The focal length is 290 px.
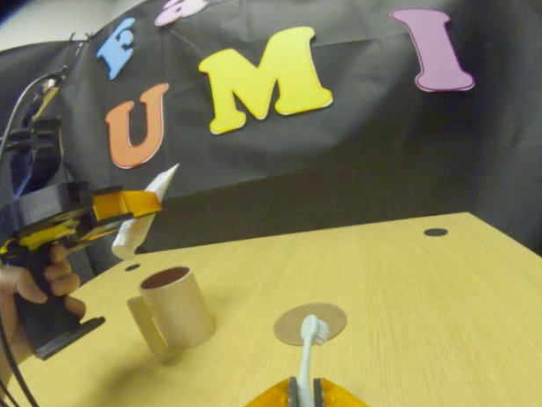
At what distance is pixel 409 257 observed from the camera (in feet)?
1.391

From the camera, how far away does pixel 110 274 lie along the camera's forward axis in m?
0.827

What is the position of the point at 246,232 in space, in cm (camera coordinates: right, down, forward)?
(-7.1, 9.2, 81.3)

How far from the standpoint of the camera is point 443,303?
0.264 m

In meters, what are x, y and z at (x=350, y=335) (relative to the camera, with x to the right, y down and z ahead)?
(0.080, 0.152, 0.254)

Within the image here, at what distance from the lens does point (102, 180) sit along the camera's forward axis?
3.357 feet

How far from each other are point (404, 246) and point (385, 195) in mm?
210

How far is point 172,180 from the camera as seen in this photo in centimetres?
86.8

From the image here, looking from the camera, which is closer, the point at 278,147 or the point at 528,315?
the point at 528,315

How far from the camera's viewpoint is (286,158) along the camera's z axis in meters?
0.726

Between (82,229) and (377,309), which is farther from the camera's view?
(377,309)

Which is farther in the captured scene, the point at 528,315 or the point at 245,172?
the point at 245,172

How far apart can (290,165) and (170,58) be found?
657 millimetres

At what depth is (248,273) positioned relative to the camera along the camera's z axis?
522mm

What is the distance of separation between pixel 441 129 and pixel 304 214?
1.394 feet

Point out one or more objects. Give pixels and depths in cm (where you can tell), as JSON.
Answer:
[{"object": "round brown coaster", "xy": [290, 325], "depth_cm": 30.5}, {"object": "beige handled cup", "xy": [174, 311], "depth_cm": 28.5}, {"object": "white toothbrush", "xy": [306, 370]}, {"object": "wooden desktop", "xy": [451, 327], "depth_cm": 21.5}, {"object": "toothpaste tube", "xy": [131, 238]}]

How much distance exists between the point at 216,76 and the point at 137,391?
872 mm

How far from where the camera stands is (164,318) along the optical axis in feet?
0.931
